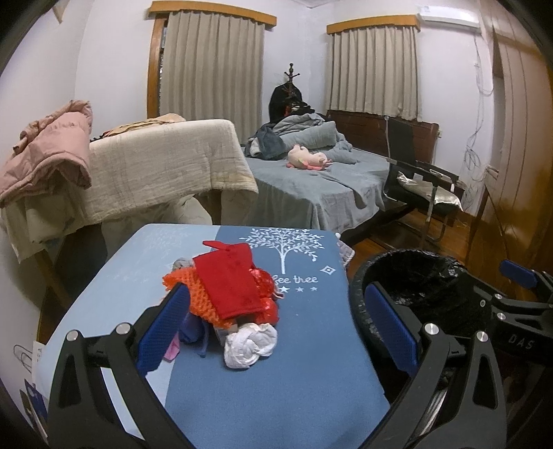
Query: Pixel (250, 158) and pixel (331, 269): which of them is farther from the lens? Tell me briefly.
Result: Pixel (250, 158) sits farther back.
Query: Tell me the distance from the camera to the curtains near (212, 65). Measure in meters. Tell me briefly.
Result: The camera is 2.07m from the curtains near (212, 65).
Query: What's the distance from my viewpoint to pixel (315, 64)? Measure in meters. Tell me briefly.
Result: It's about 2.82m away.
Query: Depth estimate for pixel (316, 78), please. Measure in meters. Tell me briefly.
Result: Roughly 2.95m from the viewpoint.
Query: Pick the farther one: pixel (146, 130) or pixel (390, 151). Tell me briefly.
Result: Pixel (390, 151), it's more distant.
